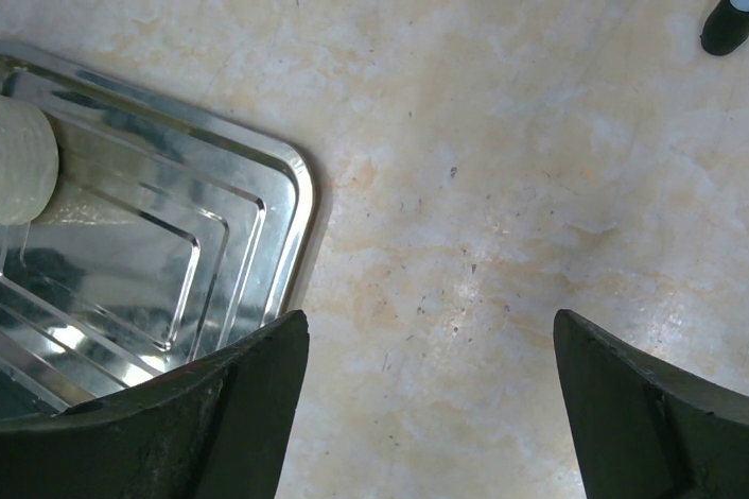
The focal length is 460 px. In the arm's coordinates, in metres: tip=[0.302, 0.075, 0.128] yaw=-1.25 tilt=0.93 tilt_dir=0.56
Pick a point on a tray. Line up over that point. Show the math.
Tray: at (143, 275)
Spot straight below the gripper: (496, 299)
Gap right in the image ~ -0.267 m
Gap up in the image ~ 0.011 m
Image right, in the arm's axes = (cos(yaw), sin(yaw)) = (cos(-1.25), sin(-1.25)) = (0.315, -0.949)
Image up, in the arm's axes = (-sin(yaw), cos(yaw)) = (0.949, 0.315)
Move = gap right * image right + gap up * image up = -0.267 * (0.315, -0.949) + 0.011 * (0.949, 0.315) = (-0.074, 0.257) m
Goal = tip + move = (0.302, 0.075) + (-0.074, 0.257) = (0.228, 0.332) m
Length of the move = sqrt((-0.074)**2 + 0.257**2) = 0.267 m
Lined up to begin with (within 0.02 m)? 0.267 >= 0.02, so no
